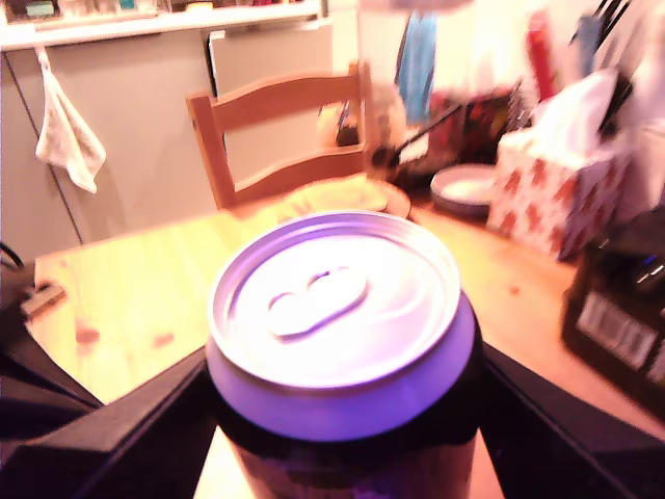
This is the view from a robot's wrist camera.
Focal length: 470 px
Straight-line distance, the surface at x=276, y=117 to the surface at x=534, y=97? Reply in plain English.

The segment joining the surface at x=276, y=117 and the surface at x=534, y=97 has a length of 37.9cm.

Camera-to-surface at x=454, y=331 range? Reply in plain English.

Relative to the camera, the surface at x=454, y=331 sits at a depth of 9.1cm.

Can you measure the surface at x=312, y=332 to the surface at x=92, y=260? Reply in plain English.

distance from the surface at x=312, y=332 to the surface at x=92, y=260 is roughly 61.4cm

